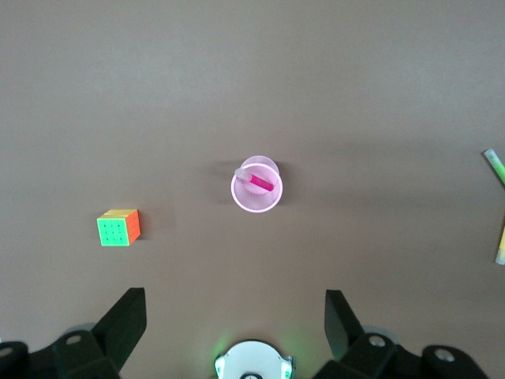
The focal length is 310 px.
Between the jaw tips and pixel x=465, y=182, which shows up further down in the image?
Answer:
the jaw tips
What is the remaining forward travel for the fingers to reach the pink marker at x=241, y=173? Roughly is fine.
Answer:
about 0.38 m
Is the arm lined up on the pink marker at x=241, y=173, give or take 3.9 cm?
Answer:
no
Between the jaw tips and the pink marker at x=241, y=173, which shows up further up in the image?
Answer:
the pink marker at x=241, y=173
